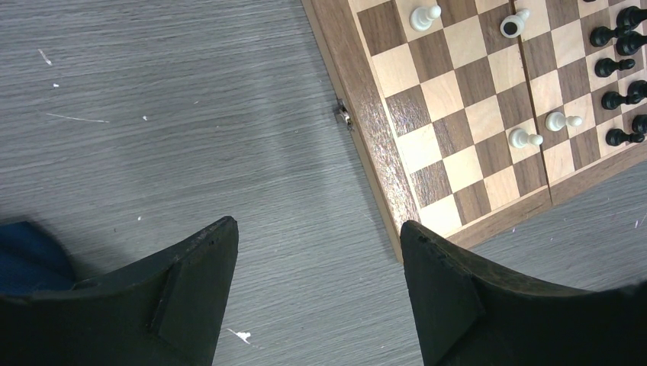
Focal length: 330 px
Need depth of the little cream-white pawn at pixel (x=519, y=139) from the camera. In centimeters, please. about 26.6 cm
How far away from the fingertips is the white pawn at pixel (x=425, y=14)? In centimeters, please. about 17.9 cm
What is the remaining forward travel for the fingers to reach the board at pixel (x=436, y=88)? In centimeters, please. about 13.2 cm
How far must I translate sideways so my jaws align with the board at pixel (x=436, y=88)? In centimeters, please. right: 8.8 cm
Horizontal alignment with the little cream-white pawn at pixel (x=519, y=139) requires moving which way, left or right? right
